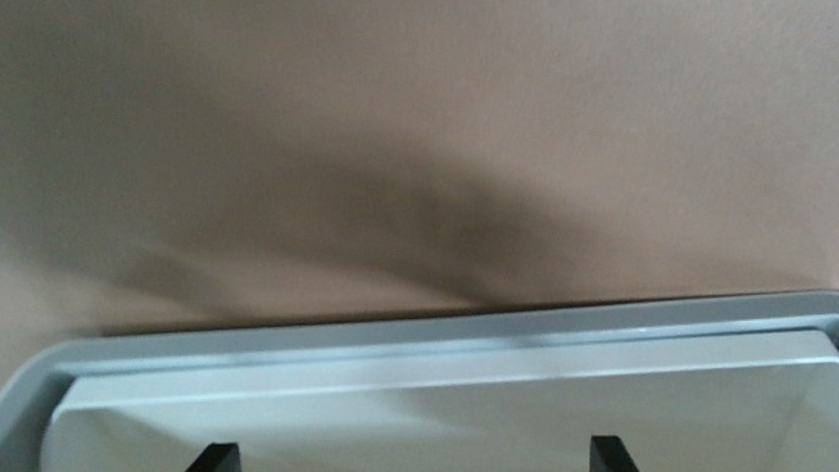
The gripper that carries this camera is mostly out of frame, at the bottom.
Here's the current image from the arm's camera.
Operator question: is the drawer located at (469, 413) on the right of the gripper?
Yes
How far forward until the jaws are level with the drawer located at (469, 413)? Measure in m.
0.03 m from the fingertips.
